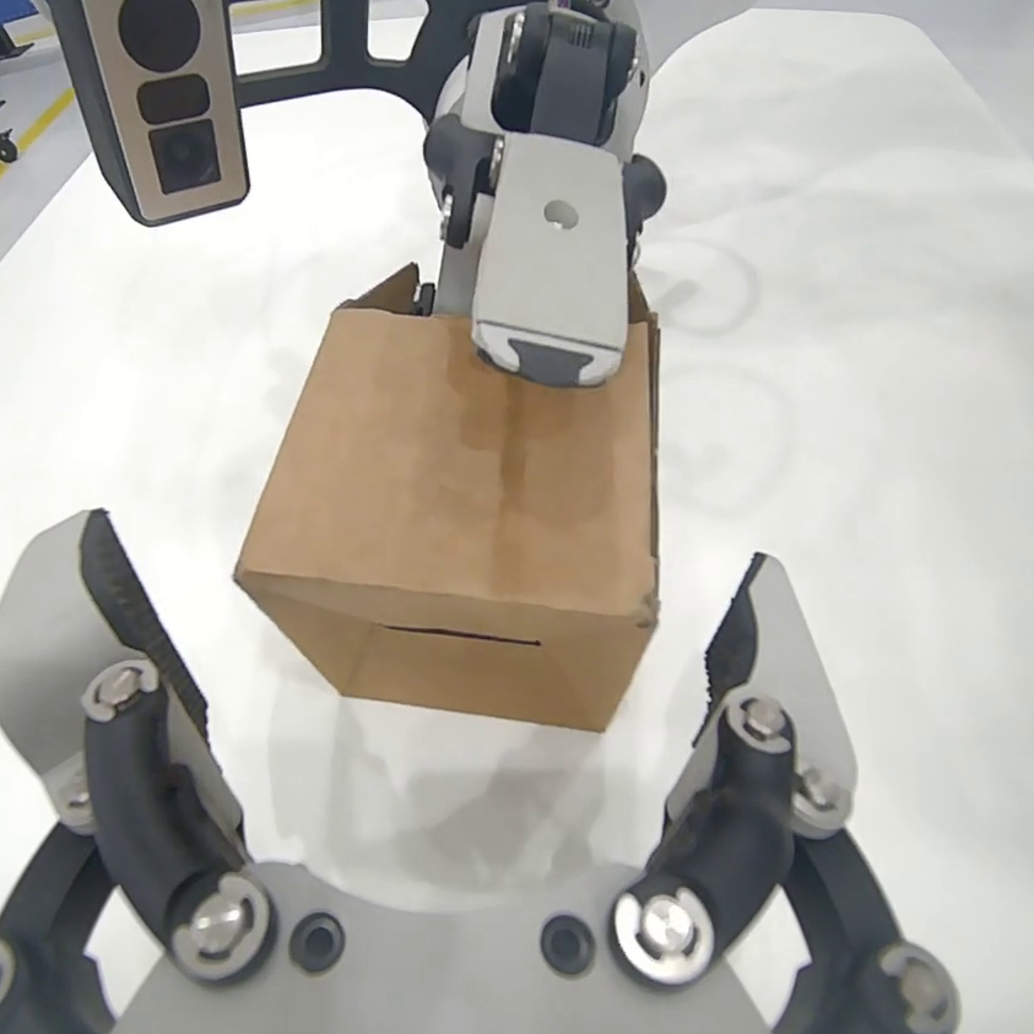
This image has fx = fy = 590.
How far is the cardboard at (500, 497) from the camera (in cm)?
11.4
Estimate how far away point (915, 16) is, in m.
1.684
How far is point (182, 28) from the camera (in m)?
0.122
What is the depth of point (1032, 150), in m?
1.263
